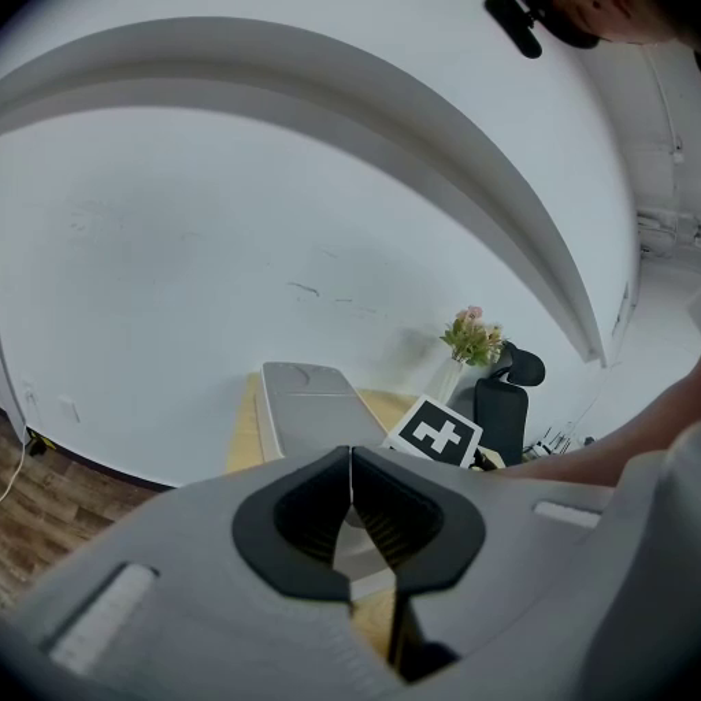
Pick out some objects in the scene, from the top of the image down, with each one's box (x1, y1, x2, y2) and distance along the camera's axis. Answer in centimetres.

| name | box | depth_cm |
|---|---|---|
| black office chair | [474, 342, 545, 467] | 77.2 |
| flower vase | [424, 357, 464, 405] | 56.0 |

